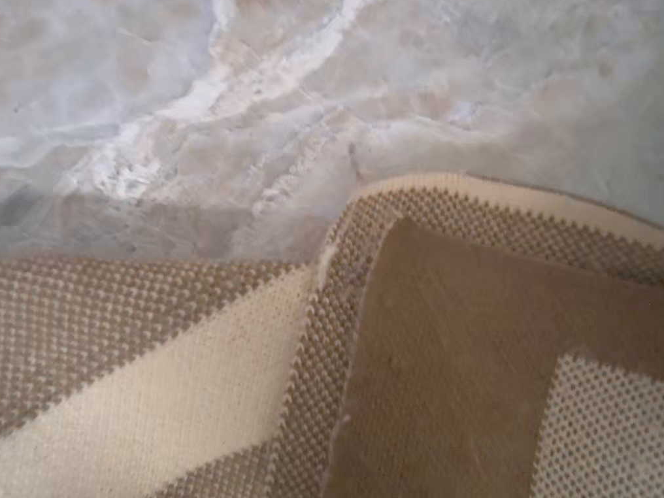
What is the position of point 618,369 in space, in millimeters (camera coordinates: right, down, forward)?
(77, 30, 109)

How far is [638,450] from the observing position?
0.106 m

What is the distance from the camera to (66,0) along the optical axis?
5.24 inches

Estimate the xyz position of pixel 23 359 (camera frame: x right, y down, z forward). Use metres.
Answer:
(-0.078, 0.027, 0.119)

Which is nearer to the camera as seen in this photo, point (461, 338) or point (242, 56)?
point (461, 338)

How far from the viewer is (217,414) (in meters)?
0.122

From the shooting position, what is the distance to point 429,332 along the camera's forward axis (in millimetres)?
116

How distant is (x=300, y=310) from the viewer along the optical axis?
12.0 cm

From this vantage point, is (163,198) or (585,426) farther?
(163,198)

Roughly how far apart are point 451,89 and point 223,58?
0.069 meters

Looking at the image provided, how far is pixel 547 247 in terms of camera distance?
11.6 centimetres

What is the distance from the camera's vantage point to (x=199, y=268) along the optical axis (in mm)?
120

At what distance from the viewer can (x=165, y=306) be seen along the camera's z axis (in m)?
0.120

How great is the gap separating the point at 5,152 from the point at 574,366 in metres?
0.163

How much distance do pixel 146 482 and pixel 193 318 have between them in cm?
4.4

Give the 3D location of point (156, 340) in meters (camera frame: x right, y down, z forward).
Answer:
(-0.046, 0.023, 0.120)

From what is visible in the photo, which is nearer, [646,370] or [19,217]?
[646,370]

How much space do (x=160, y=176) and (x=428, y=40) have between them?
0.089 metres

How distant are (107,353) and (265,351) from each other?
0.133 feet

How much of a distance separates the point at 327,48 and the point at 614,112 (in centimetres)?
9.4

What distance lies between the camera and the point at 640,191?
0.441 ft
